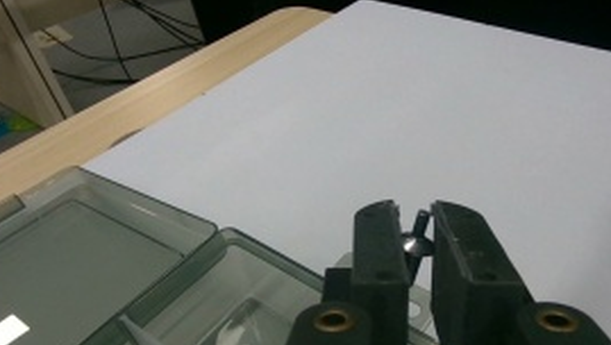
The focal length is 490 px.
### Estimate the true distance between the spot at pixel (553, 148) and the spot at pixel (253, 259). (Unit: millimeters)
Somewhere around 187 millimeters.

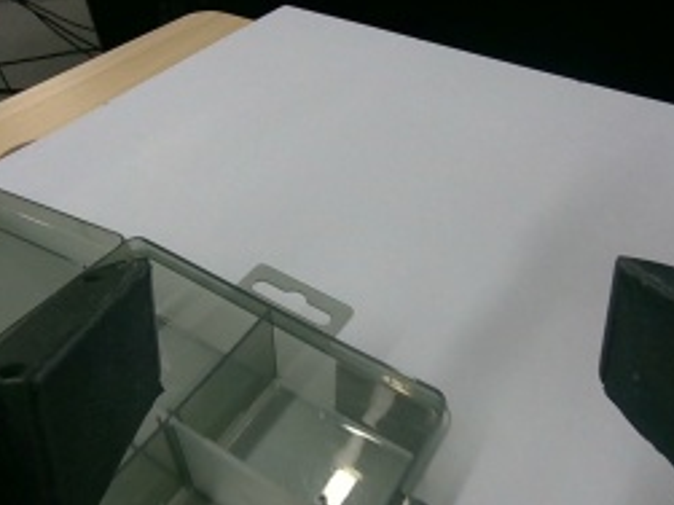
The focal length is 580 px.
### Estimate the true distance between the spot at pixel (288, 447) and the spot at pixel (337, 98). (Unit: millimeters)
Somewhere around 250 millimeters.

